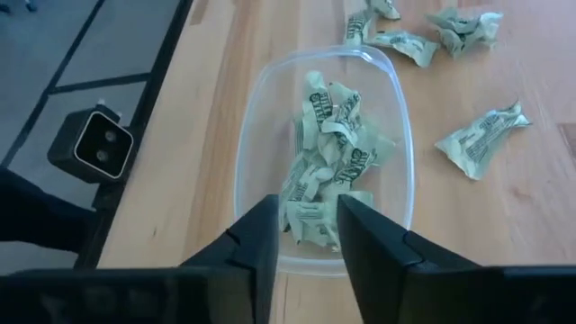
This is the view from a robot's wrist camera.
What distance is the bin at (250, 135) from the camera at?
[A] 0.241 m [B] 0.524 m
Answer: A
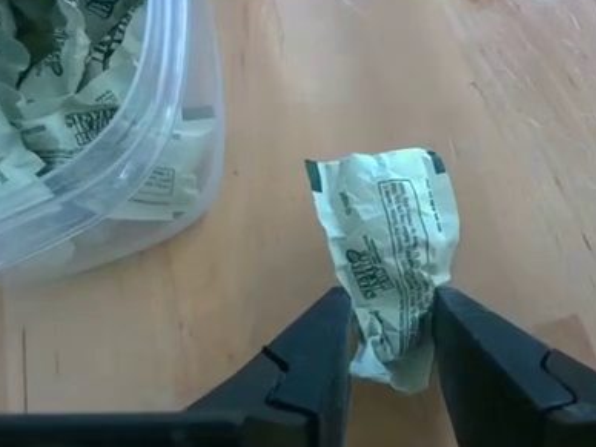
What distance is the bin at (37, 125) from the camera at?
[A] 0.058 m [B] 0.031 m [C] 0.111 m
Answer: C
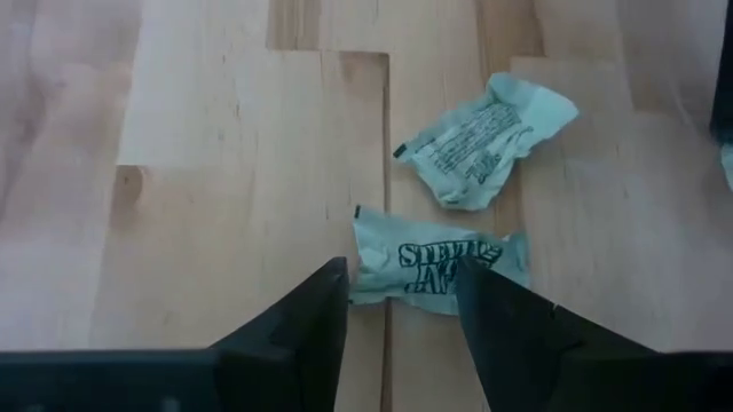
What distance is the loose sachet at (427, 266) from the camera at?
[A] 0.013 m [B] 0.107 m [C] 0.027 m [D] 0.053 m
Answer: B
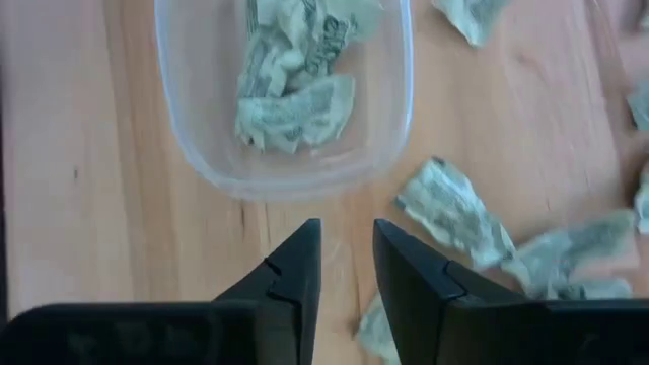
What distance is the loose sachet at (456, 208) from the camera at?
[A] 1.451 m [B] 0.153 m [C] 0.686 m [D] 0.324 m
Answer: B
